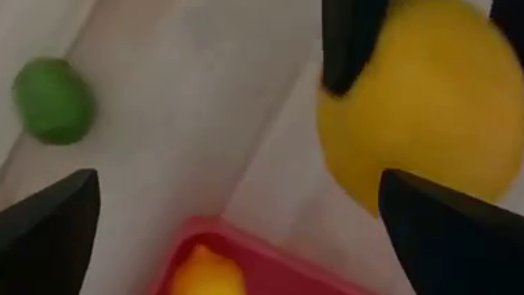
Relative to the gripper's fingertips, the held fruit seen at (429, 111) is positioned 49 mm right, 16 mm up and 15 mm forward.
